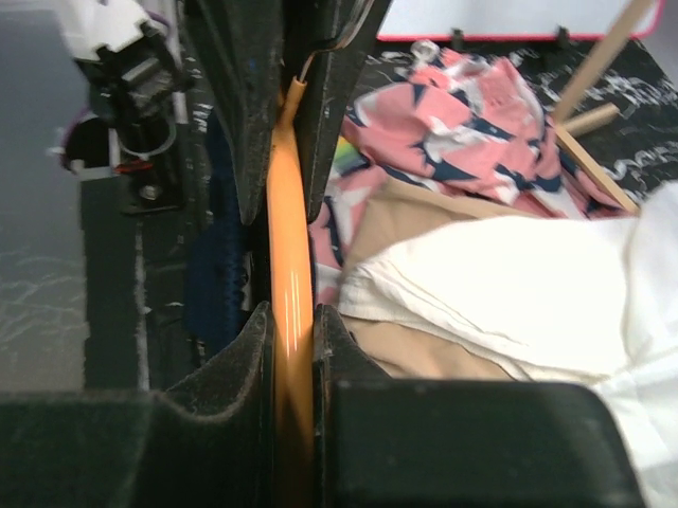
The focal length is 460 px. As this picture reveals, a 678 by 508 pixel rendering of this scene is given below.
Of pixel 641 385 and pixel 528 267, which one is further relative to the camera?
pixel 528 267

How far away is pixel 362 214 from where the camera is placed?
493 mm

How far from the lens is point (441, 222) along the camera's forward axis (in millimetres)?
477

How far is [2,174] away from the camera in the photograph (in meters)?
0.500

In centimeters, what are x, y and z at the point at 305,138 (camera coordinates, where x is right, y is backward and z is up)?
(-1.1, -14.3, 3.6)

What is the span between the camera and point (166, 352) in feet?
1.408

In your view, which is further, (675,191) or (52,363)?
(675,191)

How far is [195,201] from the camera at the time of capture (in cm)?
51.3

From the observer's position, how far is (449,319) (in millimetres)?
411

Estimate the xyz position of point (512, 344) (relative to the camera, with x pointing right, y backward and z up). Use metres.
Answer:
(0.153, -0.410, -0.080)

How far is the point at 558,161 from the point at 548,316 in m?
0.231

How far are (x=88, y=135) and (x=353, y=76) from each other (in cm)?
51.1

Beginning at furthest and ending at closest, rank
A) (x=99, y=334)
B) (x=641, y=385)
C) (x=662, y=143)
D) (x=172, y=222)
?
1. (x=662, y=143)
2. (x=172, y=222)
3. (x=99, y=334)
4. (x=641, y=385)

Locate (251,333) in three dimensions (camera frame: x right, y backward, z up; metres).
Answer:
(-0.021, -0.108, -0.019)

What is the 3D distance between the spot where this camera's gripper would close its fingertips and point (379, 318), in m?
0.287

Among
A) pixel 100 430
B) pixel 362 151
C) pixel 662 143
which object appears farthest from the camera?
pixel 662 143

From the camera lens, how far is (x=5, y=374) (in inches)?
15.88

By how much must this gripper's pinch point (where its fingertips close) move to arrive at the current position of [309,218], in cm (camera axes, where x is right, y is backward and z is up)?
(0.3, -0.2, 3.1)

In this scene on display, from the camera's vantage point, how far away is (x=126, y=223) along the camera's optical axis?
1.597 ft

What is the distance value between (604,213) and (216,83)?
518mm

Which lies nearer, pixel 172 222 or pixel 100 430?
pixel 100 430

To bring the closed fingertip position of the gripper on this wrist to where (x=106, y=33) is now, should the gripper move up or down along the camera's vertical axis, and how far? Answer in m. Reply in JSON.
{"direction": "up", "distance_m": 0.210}

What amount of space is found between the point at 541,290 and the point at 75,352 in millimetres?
440

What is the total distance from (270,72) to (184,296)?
0.367 meters

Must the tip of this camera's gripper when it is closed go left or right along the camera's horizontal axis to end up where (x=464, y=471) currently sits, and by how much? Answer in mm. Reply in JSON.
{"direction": "right", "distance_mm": 21}

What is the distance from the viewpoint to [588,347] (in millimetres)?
411

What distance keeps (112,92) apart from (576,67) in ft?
2.102
